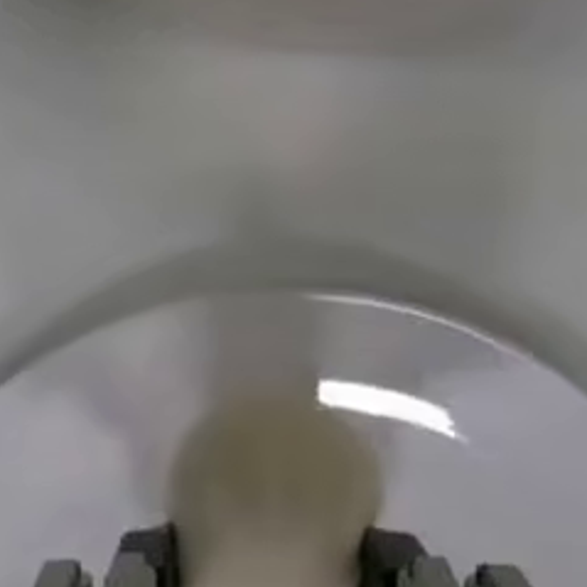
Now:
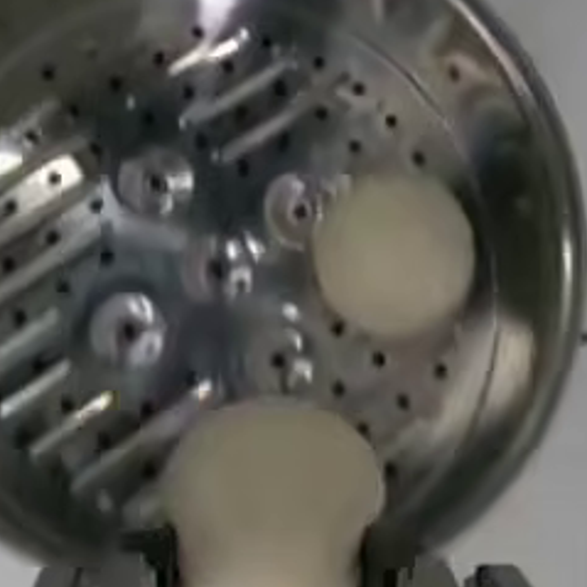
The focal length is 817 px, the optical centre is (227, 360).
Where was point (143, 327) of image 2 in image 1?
out of view
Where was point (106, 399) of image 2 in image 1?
out of view
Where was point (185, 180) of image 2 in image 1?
out of view
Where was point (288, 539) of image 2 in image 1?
moved
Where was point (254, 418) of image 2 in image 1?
moved
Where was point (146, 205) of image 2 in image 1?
out of view
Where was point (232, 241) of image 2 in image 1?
out of view
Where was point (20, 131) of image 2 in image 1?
out of view
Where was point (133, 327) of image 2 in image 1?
out of view
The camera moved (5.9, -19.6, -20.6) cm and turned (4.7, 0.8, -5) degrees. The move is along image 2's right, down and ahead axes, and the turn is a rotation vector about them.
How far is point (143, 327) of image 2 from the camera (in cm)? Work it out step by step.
Same point in image 1: out of view, so can't triangulate
Depth ≈ 37.9 cm
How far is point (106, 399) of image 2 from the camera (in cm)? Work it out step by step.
Same point in image 1: out of view, so can't triangulate
Depth ≈ 37.3 cm
